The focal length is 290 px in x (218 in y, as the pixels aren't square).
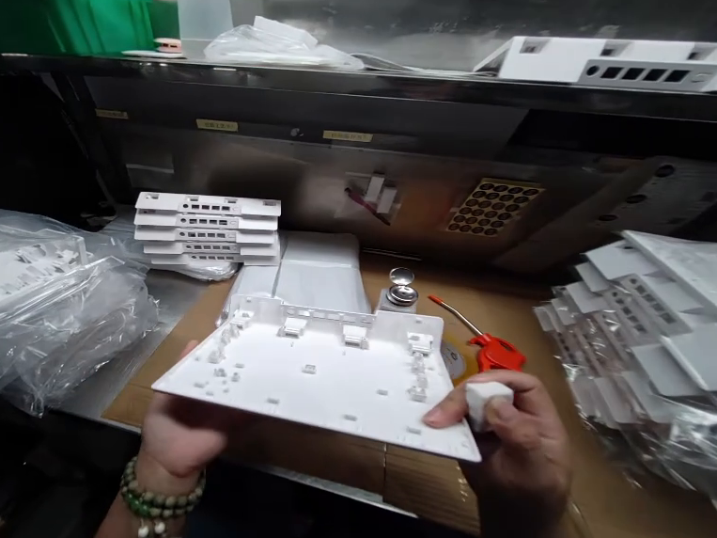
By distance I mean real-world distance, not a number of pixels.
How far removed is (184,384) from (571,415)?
0.49 metres

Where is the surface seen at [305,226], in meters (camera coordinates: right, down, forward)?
(-0.113, -0.121, 0.616)

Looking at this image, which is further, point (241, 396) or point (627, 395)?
point (627, 395)

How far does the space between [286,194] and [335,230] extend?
142 millimetres

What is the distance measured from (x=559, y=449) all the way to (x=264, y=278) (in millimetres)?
399

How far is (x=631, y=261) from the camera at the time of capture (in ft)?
1.44

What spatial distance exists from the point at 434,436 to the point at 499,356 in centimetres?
31.7

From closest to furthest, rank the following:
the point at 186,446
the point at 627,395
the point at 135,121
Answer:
1. the point at 186,446
2. the point at 627,395
3. the point at 135,121

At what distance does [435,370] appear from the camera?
0.932ft

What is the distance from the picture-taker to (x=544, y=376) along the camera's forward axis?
49.7 cm

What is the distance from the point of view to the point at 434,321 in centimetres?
32.0

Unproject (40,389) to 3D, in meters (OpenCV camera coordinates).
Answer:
(-0.326, 0.167, 0.235)

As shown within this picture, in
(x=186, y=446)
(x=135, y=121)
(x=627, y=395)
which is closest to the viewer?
(x=186, y=446)

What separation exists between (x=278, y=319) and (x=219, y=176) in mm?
456

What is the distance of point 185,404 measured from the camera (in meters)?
0.22

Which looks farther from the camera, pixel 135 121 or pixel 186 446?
pixel 135 121

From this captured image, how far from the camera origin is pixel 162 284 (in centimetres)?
47.1

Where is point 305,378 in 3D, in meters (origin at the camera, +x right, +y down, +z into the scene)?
(-0.044, 0.121, 0.242)

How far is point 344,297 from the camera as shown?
48.5 centimetres

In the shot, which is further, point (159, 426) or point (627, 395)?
point (627, 395)

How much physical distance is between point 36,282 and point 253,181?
1.472 ft

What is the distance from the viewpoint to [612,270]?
44.7 cm

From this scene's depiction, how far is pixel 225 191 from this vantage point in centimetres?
57.5
